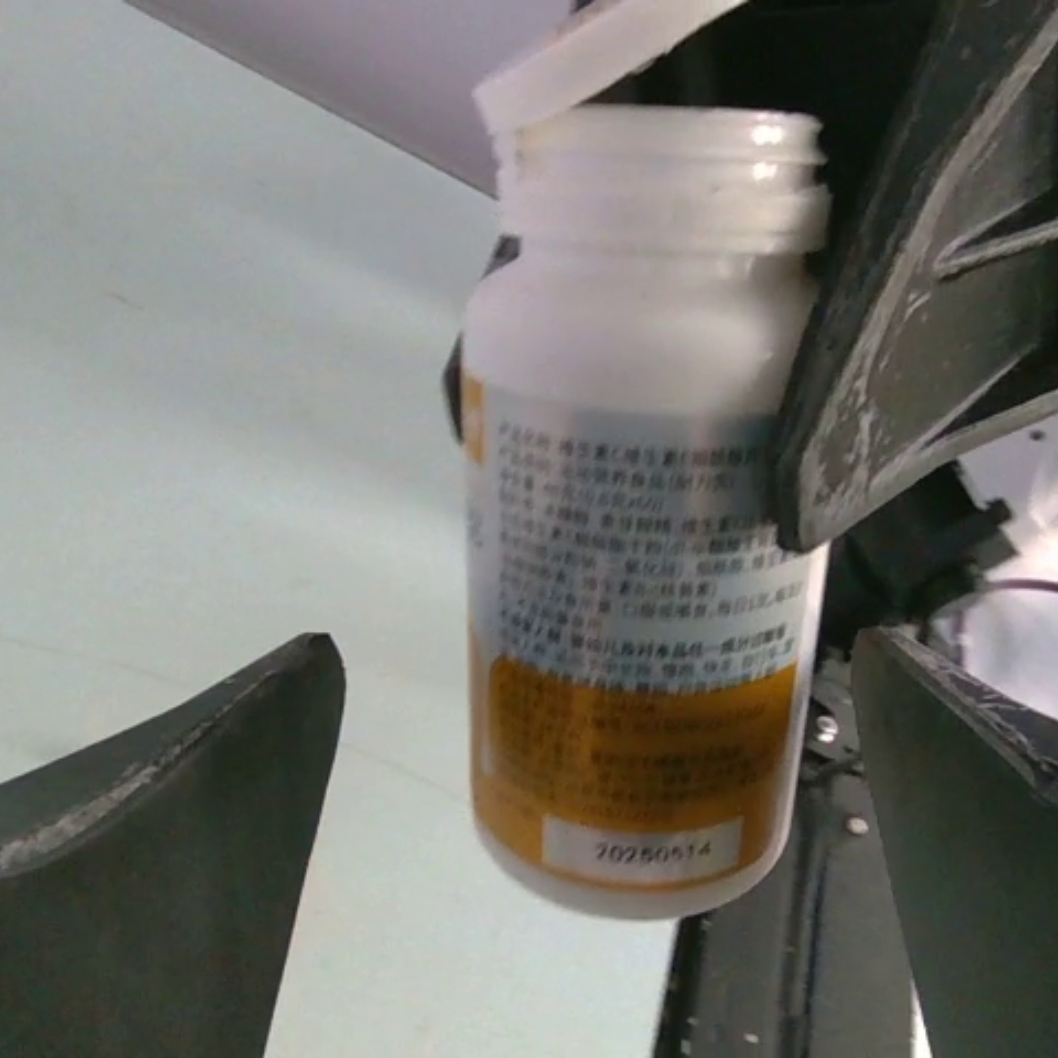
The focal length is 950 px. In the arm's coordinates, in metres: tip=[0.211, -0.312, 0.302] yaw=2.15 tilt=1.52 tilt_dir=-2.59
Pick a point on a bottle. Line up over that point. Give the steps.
Bottle: at (640, 594)
Going straight down, the gripper lands at: (593, 651)
Gap right in the picture ≈ -0.010 m (as if seen from straight overhead; perspective puts the point's pixel right of the landing spot)
Gap up in the picture ≈ -0.015 m (as if seen from straight overhead; perspective puts the point's pixel above the landing spot)
Picture right, in the arm's axes = (cos(yaw), sin(yaw)) = (cos(2.15), sin(2.15)) = (-0.547, 0.837)
Picture up, in the arm's axes = (-sin(yaw), cos(yaw)) = (-0.837, -0.547)
Move = gap right × picture right + gap up × picture up = -0.010 × (-0.547, 0.837) + (-0.015) × (-0.837, -0.547) = (0.018, 0.000) m
New position = tip + move = (0.211, -0.312) + (0.018, 0.000) = (0.229, -0.312) m
Length of the move = √(0.018² + 0.000²) = 0.018 m
Already lined up (within 0.02 m)? 0.018 < 0.02, so yes
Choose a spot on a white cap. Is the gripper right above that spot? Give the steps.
White cap: at (541, 89)
Going straight down, the gripper lands at: (593, 651)
Gap right in the picture ≈ -0.035 m
Gap up in the picture ≈ 0.024 m
Picture right, in the arm's axes = (cos(yaw), sin(yaw)) = (cos(2.15), sin(2.15)) = (-0.547, 0.837)
Picture up, in the arm's axes = (-sin(yaw), cos(yaw)) = (-0.837, -0.547)
Move = gap right × picture right + gap up × picture up = -0.035 × (-0.547, 0.837) + 0.024 × (-0.837, -0.547) = (-0.001, -0.042) m
New position = tip + move = (0.211, -0.312) + (-0.001, -0.042) = (0.210, -0.354) m
Length of the move = √((-0.001)² + (-0.042)²) = 0.042 m
Lined up (within 0.02 m)? 0.042 ≥ 0.02, so no
